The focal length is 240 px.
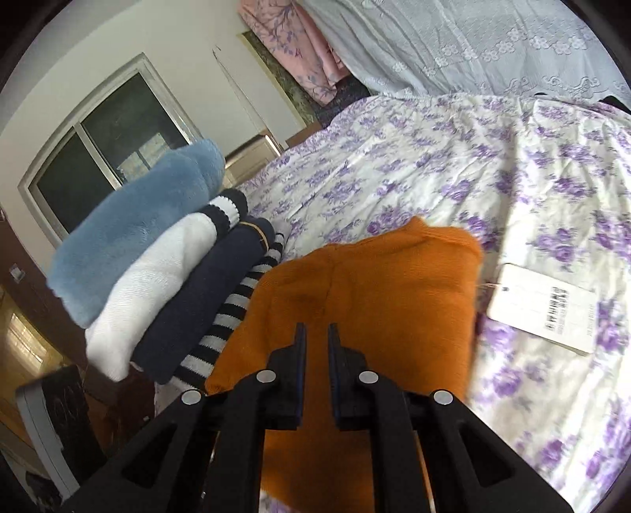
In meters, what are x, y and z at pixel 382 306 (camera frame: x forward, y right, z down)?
(0.140, 0.039, 0.022)

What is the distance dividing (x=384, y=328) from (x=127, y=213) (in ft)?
0.75

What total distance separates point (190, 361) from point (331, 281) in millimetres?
158

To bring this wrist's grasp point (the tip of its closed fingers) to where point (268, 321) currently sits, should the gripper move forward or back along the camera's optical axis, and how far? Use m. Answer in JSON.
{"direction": "forward", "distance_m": 0.048}

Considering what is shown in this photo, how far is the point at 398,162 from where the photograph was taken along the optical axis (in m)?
0.36

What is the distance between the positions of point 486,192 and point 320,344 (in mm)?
231

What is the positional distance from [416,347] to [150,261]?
0.687 ft

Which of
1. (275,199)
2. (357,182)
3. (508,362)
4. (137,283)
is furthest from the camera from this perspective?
(275,199)

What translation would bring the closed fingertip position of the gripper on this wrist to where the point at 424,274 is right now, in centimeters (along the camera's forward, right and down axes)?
(1.0, 6.5, -3.3)

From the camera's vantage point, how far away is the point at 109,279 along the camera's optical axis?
15.0 centimetres

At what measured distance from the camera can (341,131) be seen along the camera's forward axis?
2.167 feet

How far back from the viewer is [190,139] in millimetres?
1164

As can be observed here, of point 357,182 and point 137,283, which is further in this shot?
point 357,182

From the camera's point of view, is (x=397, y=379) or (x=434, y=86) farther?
(x=434, y=86)

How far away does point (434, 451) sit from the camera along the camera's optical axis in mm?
50

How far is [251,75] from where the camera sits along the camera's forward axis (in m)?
1.06

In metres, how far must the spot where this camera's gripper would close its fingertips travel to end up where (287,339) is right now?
0.04

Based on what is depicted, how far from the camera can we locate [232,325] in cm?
23.0

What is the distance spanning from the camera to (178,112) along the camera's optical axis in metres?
1.03

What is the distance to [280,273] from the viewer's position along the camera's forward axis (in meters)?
0.20

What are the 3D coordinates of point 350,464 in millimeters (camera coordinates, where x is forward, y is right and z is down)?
(88, 15, 93)

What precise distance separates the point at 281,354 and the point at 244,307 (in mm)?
161

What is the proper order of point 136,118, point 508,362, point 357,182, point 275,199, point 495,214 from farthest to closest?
point 136,118 > point 275,199 > point 357,182 > point 495,214 > point 508,362

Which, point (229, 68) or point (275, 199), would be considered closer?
point (275, 199)

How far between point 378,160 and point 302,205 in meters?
0.16

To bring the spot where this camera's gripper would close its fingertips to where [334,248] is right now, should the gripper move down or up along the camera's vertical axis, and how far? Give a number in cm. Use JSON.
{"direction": "up", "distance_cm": 5.4}

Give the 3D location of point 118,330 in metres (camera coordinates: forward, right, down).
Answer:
(0.136, -0.153, 0.047)
